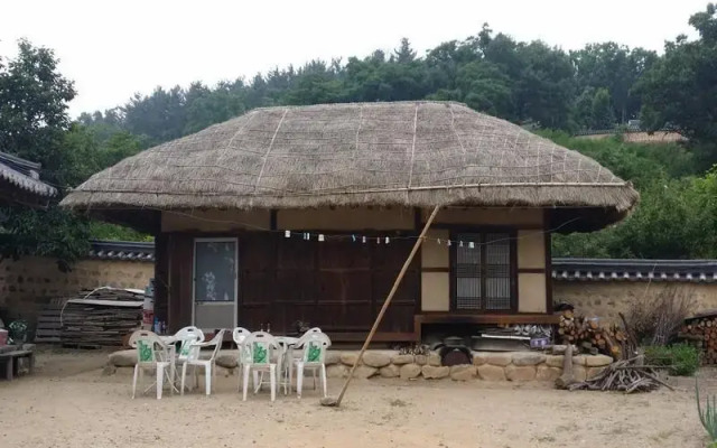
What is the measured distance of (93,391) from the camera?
9.42m

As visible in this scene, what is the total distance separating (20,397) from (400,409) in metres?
4.57

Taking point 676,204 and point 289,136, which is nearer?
point 289,136

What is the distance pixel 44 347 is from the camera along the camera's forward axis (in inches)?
594

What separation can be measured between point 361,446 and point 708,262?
30.5ft

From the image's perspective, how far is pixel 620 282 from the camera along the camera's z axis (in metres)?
13.8

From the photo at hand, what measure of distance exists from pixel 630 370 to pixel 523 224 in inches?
104

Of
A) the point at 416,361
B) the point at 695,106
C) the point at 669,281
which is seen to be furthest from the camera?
the point at 695,106

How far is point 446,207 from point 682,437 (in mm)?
4915

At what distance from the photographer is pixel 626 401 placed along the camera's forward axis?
8.88 metres

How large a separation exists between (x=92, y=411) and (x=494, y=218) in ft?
20.7

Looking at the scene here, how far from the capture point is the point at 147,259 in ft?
52.7

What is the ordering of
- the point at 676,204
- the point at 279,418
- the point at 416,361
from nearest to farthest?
1. the point at 279,418
2. the point at 416,361
3. the point at 676,204

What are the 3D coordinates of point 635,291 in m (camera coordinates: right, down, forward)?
(5.10, 1.25, 13.75)

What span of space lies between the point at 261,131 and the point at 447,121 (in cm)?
306

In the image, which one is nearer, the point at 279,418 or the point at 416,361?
the point at 279,418

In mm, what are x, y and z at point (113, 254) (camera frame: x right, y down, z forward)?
(-5295, 666, 16156)

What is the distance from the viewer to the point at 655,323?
12844 millimetres

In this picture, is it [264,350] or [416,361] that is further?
[416,361]

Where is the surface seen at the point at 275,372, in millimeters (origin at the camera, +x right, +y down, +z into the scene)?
(-972, 1728, 8695)

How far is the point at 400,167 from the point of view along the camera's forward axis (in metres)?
10.8

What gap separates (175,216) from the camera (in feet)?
38.9

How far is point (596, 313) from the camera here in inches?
549
